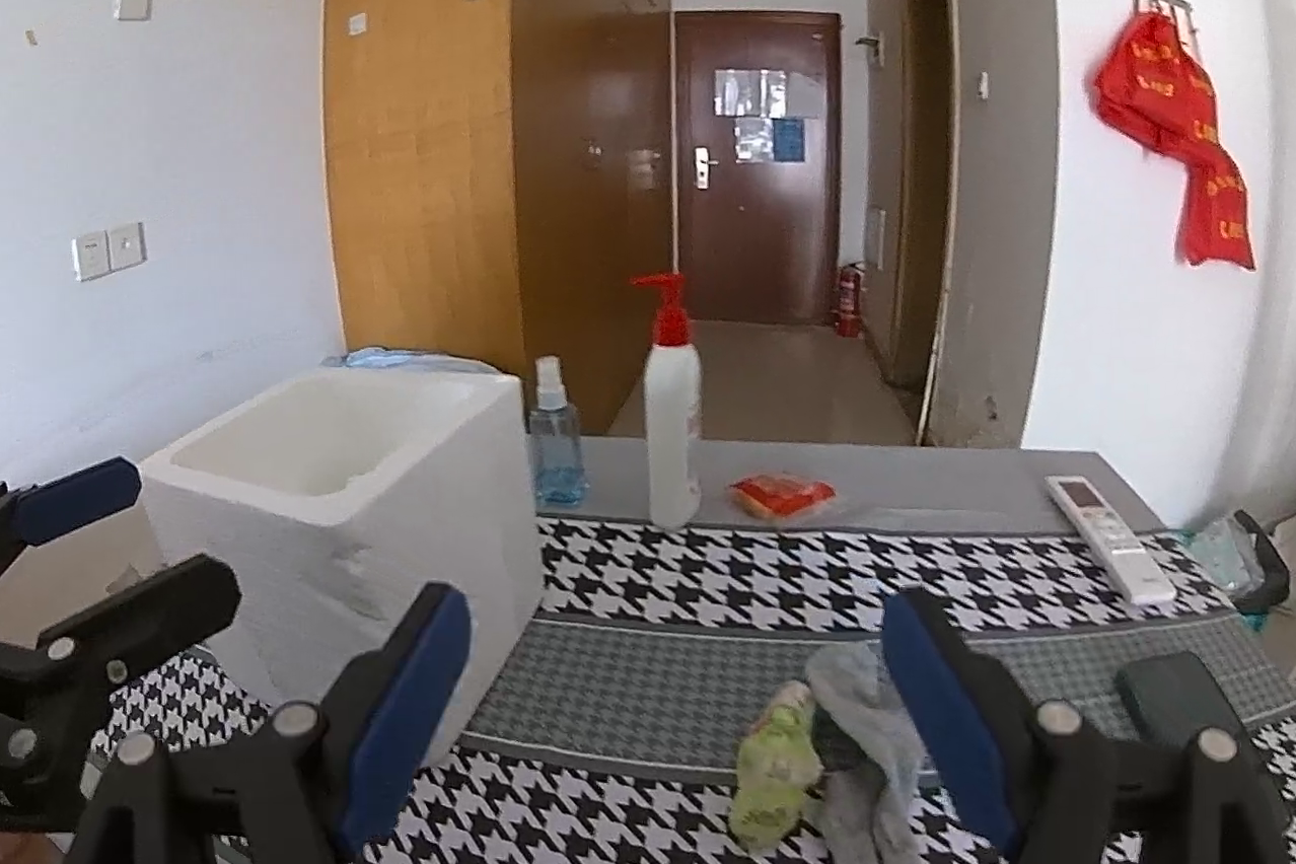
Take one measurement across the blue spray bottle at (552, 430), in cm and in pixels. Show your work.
Real span ≈ 13.2 cm
Edge pixels: (542, 356), (563, 506)
Span in pixels = sqrt((563 - 542)^2 + (506 - 356)^2) = 151 px
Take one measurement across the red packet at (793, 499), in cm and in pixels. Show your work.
Real span ≈ 8.2 cm
Edge pixels: (732, 496), (830, 501)
Span in pixels = sqrt((830 - 732)^2 + (501 - 496)^2) = 98 px
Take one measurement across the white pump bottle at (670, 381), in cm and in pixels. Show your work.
Real span ≈ 19.5 cm
Edge pixels: (663, 274), (681, 525)
Span in pixels = sqrt((681 - 663)^2 + (525 - 274)^2) = 252 px
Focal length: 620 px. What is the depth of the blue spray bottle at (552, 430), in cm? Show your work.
Distance = focal length * real span / span in pixels = 620 * 13.2 / 151 = 54.2 cm
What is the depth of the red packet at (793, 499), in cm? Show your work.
Distance = focal length * real span / span in pixels = 620 * 8.2 / 98 = 51.9 cm
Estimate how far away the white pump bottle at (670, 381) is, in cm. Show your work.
Distance = focal length * real span / span in pixels = 620 * 19.5 / 252 = 48.0 cm
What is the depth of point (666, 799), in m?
0.267
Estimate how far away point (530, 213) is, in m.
1.521
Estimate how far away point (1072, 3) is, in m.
0.916
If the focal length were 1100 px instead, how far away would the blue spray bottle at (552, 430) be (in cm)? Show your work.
Distance = focal length * real span / span in pixels = 1100 * 13.2 / 151 = 96.2 cm
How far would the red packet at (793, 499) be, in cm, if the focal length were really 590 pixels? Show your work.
Distance = focal length * real span / span in pixels = 590 * 8.2 / 98 = 49.4 cm
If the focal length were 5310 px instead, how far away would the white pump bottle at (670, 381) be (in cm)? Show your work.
Distance = focal length * real span / span in pixels = 5310 * 19.5 / 252 = 410.9 cm
